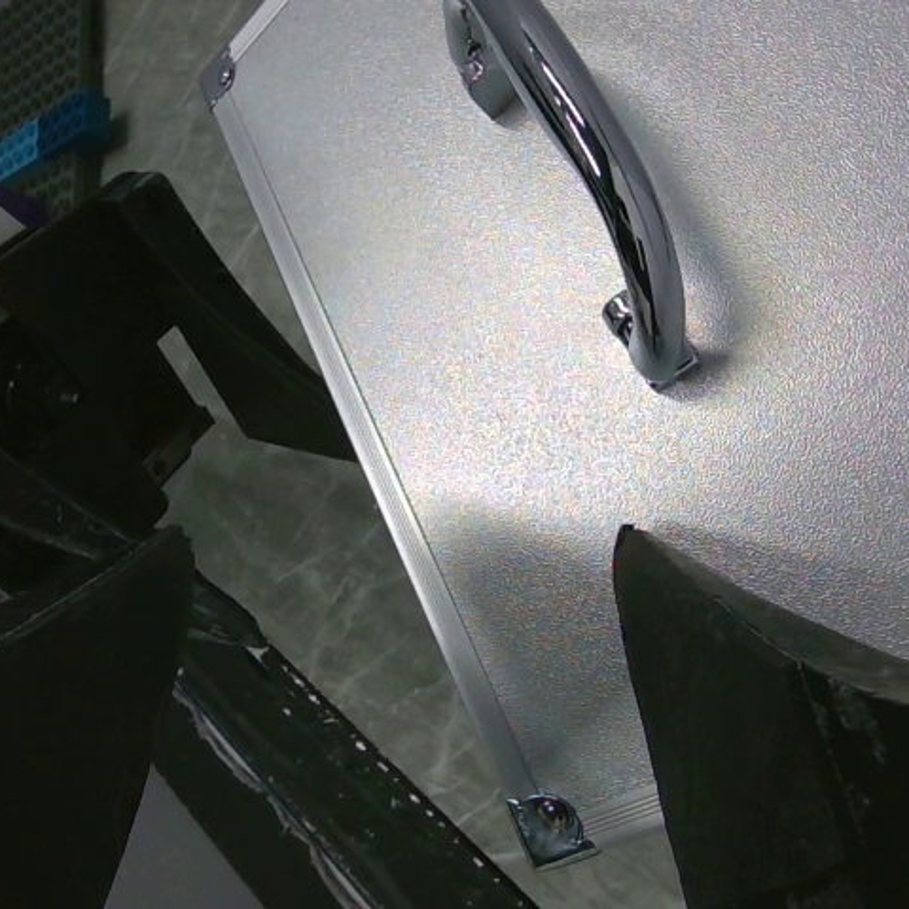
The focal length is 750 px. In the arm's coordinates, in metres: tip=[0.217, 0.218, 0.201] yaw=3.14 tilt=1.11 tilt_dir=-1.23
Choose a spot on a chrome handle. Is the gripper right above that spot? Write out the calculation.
Chrome handle: pixel (510, 48)
Going straight down, the gripper lands at: (478, 544)
Gap right in the picture ≈ 0.035 m
Gap up in the picture ≈ 0.085 m
Picture right, in the arm's axes = (cos(yaw), sin(yaw)) = (cos(3.14), sin(3.14)) = (-1.000, 0.002)
Picture up, in the arm's axes = (-sin(yaw), cos(yaw)) = (-0.002, -1.000)
Move = gap right × picture right + gap up × picture up = 0.035 × (-1.000, 0.002) + 0.085 × (-0.002, -1.000) = (-0.035, -0.085) m
Goal = tip + move = (0.217, 0.218) + (-0.035, -0.085) = (0.182, 0.133) m
Length of the move = √((-0.035)² + (-0.085)²) = 0.092 m
Lined up (within 0.02 m)? 0.092 ≥ 0.02, so no
